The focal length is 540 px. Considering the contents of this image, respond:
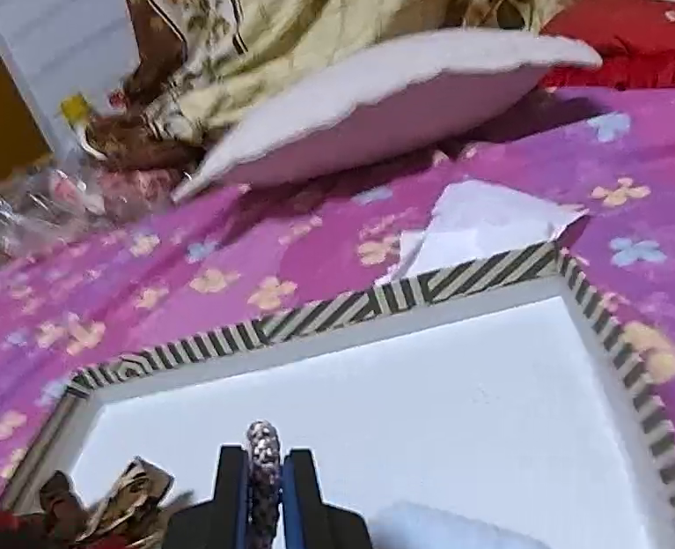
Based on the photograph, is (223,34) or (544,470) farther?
(223,34)

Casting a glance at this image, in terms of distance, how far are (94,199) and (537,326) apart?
89.3 cm

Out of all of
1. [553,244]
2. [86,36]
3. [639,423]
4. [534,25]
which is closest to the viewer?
[639,423]

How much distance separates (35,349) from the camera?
493 millimetres

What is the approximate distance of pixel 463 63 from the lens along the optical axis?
451 mm

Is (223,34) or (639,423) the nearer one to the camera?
(639,423)

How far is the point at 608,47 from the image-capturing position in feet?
1.790

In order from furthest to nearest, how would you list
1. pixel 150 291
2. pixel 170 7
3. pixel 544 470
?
pixel 170 7 → pixel 150 291 → pixel 544 470

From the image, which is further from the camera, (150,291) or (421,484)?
(150,291)

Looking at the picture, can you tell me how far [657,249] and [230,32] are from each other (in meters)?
0.876

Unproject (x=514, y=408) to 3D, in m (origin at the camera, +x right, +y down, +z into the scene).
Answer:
(0.083, 0.059, 0.234)

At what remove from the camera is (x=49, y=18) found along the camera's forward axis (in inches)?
41.73

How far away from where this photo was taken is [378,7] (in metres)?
0.767

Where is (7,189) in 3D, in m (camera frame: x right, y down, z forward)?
(-0.603, -0.171, 0.858)

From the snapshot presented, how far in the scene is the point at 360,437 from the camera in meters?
0.252

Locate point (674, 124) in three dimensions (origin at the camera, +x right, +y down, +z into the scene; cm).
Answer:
(29.2, -13.2, 38.5)

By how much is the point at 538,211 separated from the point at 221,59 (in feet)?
2.526

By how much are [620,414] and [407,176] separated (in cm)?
36.3

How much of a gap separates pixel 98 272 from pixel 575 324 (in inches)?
22.70

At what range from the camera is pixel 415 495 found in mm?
213

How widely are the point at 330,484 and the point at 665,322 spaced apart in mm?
190

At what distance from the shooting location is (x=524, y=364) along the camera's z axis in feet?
0.842

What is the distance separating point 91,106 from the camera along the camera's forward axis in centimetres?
115.9
